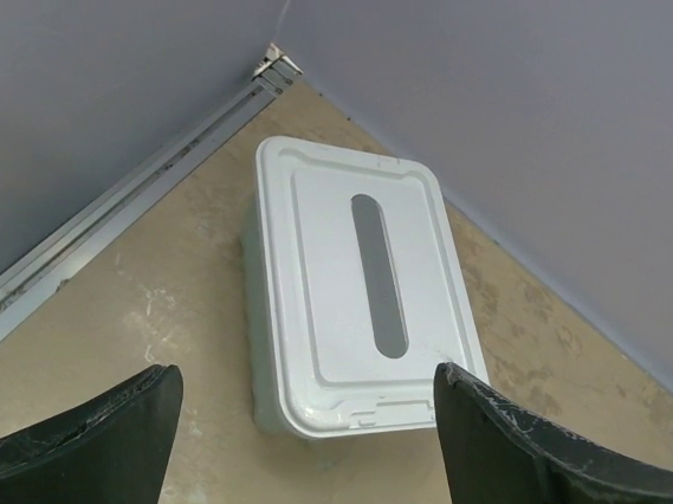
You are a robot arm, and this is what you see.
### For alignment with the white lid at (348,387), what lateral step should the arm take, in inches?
It comes to 0.8 in right.

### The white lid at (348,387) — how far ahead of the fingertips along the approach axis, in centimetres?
Roughly 14.1 cm ahead of the tips.

